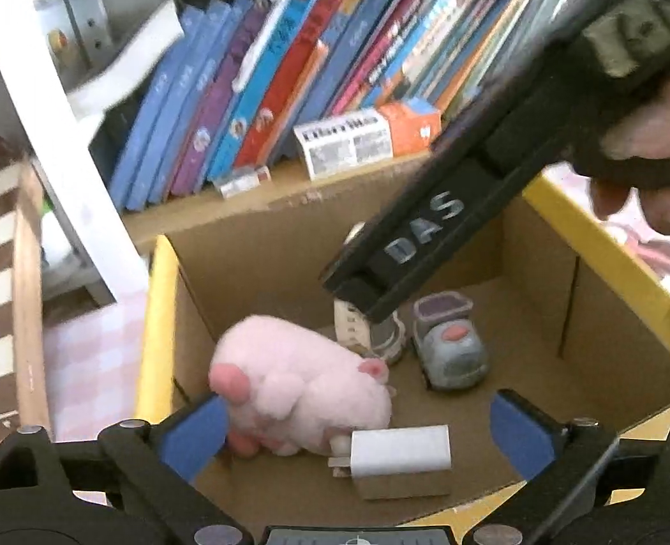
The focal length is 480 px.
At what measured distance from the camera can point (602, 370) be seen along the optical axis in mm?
236

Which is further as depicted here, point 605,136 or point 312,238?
point 312,238

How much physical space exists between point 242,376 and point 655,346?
8.00 inches

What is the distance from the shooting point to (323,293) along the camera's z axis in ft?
1.101

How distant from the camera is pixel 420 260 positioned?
0.115 metres

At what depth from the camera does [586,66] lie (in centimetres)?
8.7

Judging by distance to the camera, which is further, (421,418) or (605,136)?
(421,418)

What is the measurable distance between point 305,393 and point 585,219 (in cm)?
17.4

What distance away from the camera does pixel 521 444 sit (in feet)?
0.366

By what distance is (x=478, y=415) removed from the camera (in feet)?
0.902

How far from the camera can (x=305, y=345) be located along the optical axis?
26.4 cm

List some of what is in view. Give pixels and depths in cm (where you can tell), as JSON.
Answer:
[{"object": "pink plush toy", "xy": [308, 391], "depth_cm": 24.6}, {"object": "white charger", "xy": [401, 452], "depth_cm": 22.2}, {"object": "white watch", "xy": [359, 333]}, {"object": "small grey toy car", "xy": [452, 346], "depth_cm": 27.5}, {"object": "cardboard box", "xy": [614, 301], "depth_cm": 21.2}]

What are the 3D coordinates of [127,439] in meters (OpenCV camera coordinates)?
(-0.043, 0.034, 0.088)

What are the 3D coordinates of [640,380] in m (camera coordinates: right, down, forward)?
(0.153, 0.054, 0.199)

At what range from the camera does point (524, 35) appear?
48.1cm

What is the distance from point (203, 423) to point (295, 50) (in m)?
0.408

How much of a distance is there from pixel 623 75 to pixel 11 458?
0.153m

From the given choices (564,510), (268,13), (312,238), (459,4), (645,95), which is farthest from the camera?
(459,4)
